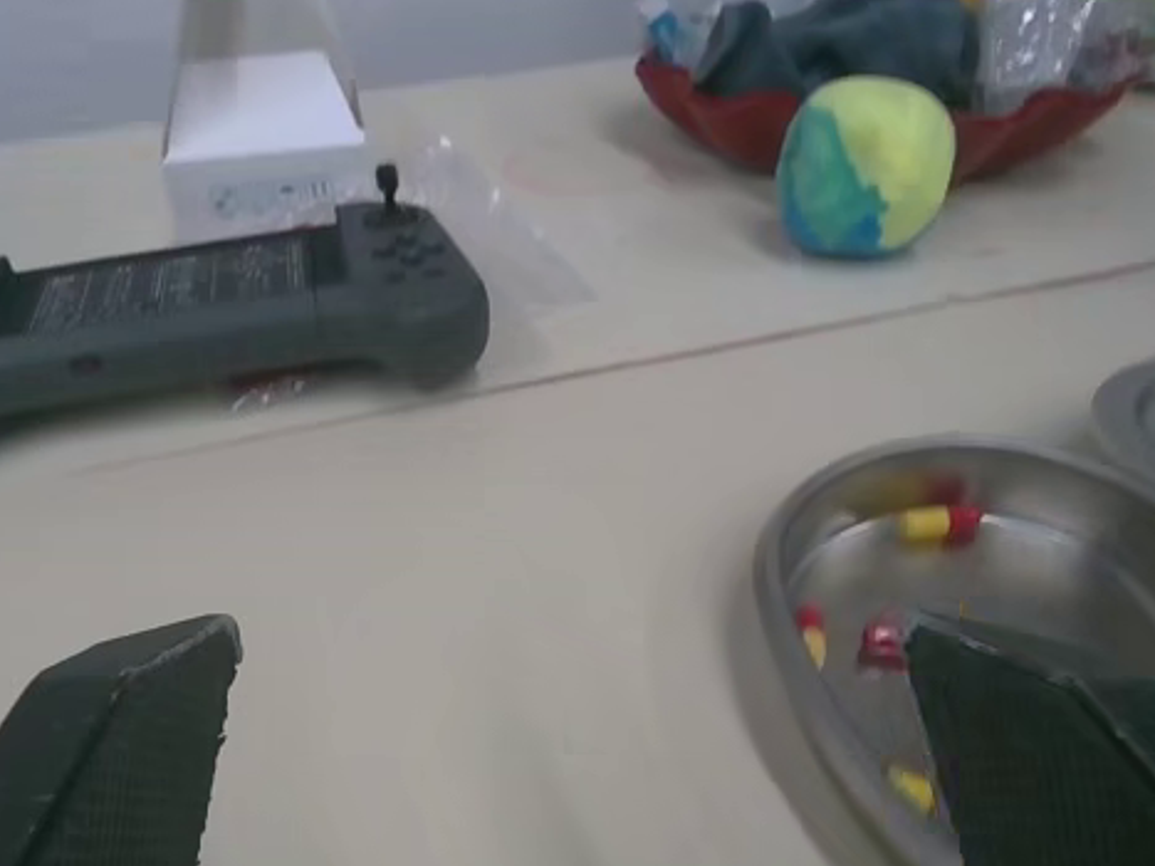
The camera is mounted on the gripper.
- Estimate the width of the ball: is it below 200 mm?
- Yep
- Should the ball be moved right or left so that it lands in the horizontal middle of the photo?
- Left
